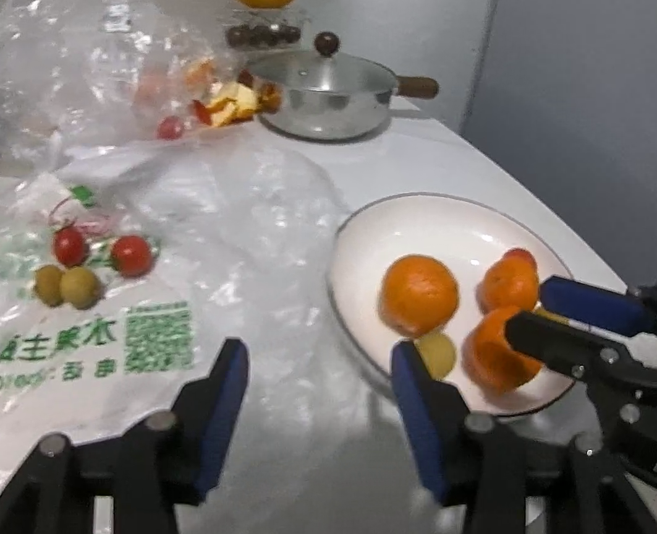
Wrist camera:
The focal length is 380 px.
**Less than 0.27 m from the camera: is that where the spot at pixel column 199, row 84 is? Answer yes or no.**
No

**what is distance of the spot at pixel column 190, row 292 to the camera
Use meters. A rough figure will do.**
The depth is 0.23 m.

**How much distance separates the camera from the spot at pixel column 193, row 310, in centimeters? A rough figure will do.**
22 cm from the camera.

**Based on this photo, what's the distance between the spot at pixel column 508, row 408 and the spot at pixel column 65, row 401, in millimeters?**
Roughly 237 mm.

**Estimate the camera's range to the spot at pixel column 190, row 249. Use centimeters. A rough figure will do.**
I'd estimate 25 cm.

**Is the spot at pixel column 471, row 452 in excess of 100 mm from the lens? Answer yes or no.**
No

